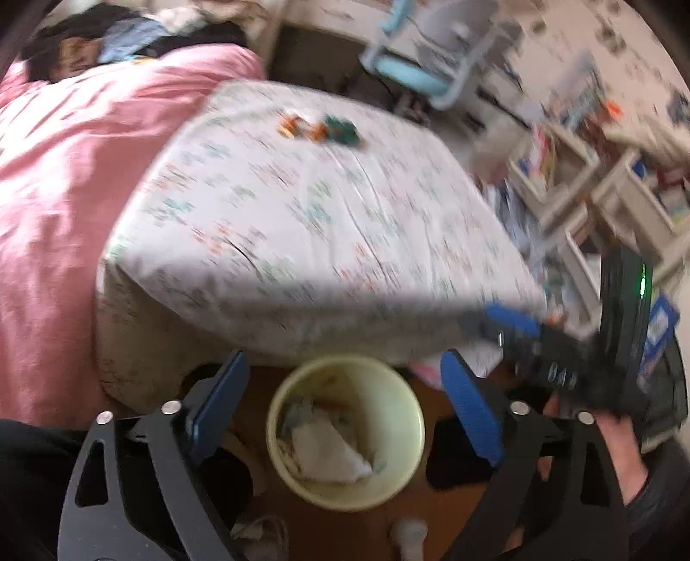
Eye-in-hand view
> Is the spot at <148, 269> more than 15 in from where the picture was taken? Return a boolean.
false
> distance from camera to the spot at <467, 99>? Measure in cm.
Depth: 67.6 cm.
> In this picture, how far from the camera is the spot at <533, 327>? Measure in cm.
I'd estimate 20.5 cm.
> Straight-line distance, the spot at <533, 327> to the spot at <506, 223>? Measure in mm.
Around 886 mm, point to point.
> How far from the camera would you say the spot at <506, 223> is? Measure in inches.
Close to 35.6 in.
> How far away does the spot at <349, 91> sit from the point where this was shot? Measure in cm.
I'd estimate 131.0 cm.
